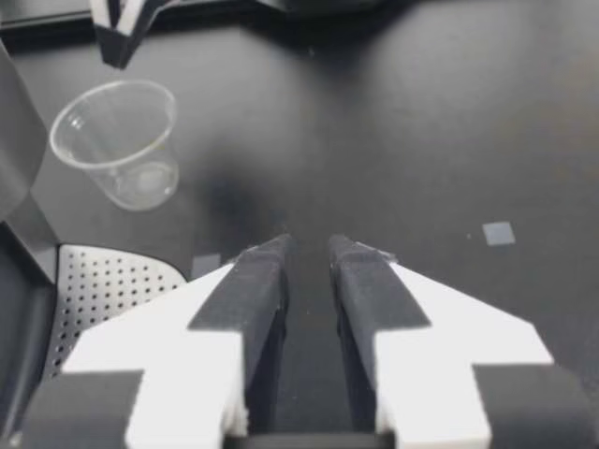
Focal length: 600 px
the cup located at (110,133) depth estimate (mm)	477
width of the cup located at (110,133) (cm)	8.2
